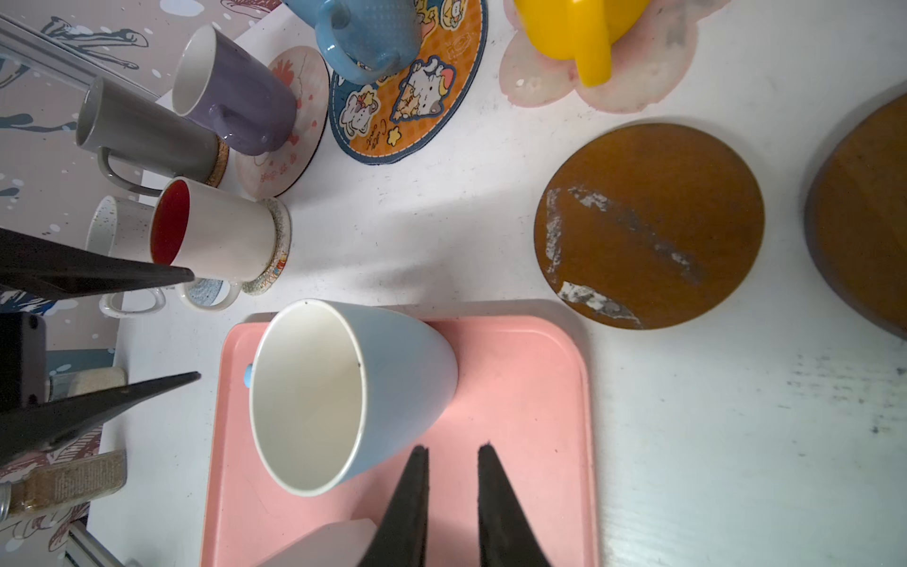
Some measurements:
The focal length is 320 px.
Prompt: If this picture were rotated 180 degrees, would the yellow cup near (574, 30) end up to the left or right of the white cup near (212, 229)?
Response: left

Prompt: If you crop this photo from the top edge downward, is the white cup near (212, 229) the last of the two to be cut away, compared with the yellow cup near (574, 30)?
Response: yes

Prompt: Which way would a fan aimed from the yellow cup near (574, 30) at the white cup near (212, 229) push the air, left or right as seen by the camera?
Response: left

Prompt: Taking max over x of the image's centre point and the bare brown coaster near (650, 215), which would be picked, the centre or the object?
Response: the object

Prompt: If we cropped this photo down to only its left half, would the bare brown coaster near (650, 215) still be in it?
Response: no

